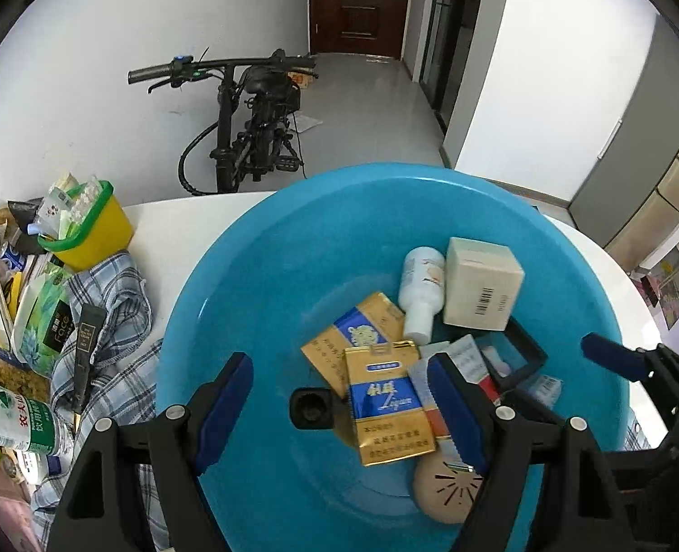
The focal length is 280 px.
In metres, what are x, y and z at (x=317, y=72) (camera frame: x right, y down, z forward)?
(-0.239, -2.210, 2.419)

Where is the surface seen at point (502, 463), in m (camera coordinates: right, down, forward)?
(0.041, 0.047, 0.049)

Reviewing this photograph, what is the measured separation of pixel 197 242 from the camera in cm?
30.1

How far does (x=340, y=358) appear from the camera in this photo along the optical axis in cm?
20.8

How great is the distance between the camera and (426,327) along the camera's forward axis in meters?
0.207

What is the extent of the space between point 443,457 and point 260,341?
0.169 m

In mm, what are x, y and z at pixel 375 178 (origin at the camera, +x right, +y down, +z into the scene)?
(29, -78, 212)

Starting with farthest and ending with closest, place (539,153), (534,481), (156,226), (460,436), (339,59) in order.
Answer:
(339,59)
(539,153)
(156,226)
(534,481)
(460,436)

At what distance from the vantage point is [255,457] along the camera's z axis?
149 millimetres

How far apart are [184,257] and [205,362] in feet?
0.629

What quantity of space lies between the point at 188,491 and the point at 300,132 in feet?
6.425

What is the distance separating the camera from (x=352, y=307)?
25.1 centimetres

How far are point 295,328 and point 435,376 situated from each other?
0.151 meters

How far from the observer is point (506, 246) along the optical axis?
0.735 feet

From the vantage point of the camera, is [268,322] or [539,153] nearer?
[268,322]

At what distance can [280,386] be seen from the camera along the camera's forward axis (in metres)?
0.208

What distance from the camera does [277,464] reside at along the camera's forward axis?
161 millimetres

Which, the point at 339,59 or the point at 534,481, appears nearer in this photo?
the point at 534,481

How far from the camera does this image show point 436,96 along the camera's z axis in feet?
6.268

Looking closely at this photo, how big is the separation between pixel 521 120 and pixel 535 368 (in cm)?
147.2

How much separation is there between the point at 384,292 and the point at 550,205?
6.268ft

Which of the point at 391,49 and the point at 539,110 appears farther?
the point at 391,49

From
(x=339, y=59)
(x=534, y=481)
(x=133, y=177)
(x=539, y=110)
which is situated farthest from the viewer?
(x=339, y=59)
